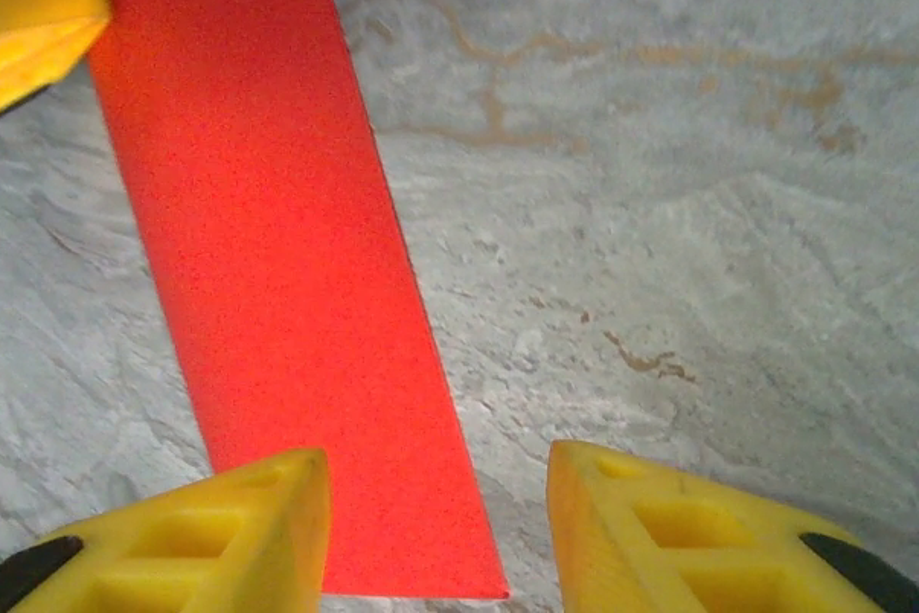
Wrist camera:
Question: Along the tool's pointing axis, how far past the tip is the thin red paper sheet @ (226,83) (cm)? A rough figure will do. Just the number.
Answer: 8

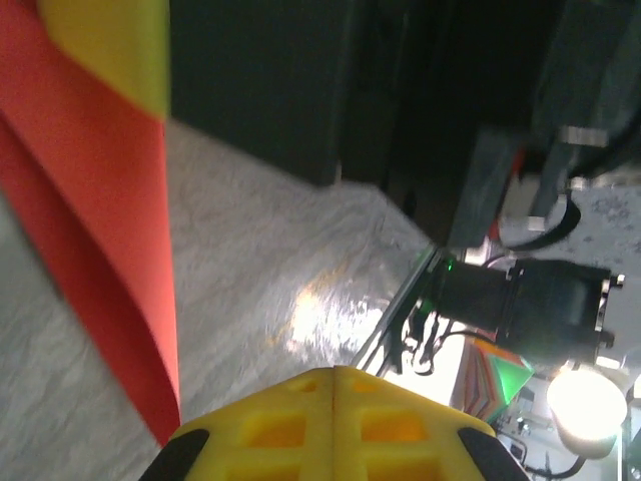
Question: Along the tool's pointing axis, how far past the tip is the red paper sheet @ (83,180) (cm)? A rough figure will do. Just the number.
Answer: 2

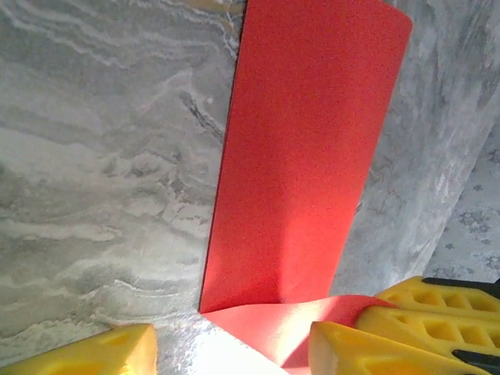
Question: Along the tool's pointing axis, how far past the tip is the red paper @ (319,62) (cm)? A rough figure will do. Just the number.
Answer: 5

